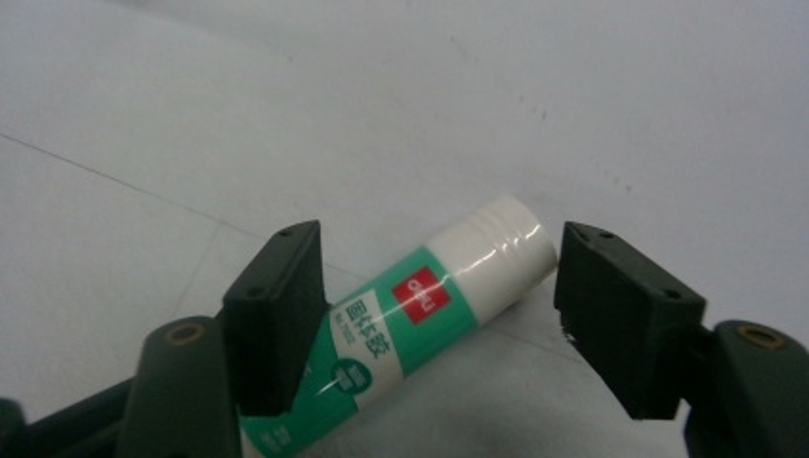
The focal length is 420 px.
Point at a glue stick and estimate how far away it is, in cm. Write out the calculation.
Pixel: (439, 294)
Endpoints: (359, 290), (413, 368)
Size in the image = sqrt((413 - 359)^2 + (368 - 290)^2) = 95 px
Physical size ≈ 2.3 cm
Distance from the camera = focal length * physical size / size in the image = 420 * 2.3 / 95 = 10.2 cm
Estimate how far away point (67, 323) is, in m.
0.121
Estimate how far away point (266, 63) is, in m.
0.142
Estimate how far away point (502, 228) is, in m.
0.104
